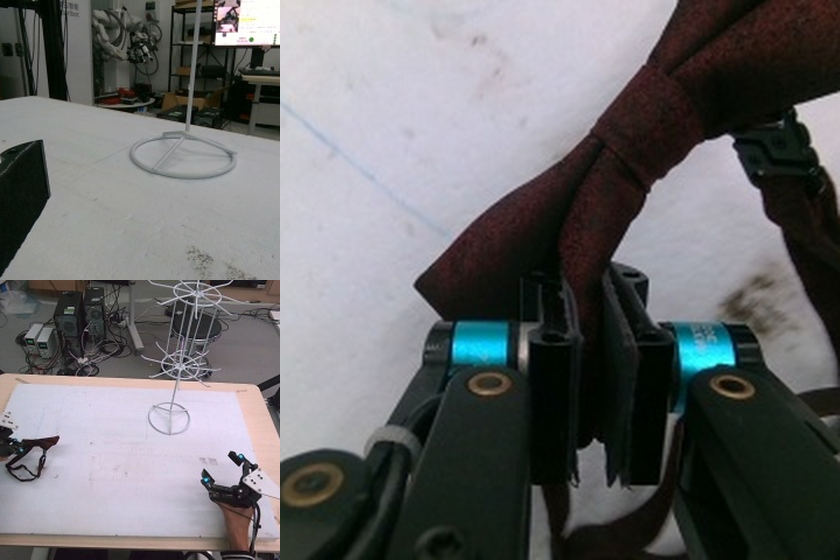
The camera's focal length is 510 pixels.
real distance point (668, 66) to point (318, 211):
13 centimeters
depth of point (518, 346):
8 centimeters
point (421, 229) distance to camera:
16 centimeters
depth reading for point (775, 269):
16 centimeters
